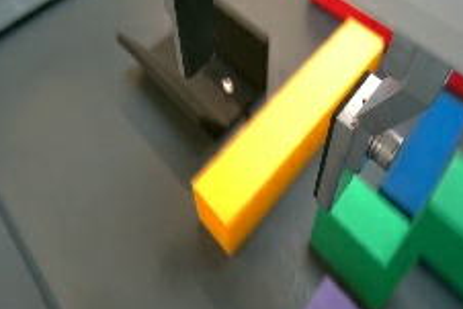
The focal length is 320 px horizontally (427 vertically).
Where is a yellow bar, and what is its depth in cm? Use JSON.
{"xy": [234, 193], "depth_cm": 22.5}
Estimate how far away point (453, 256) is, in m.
0.150
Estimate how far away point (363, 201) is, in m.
0.211
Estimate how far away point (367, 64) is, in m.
0.281
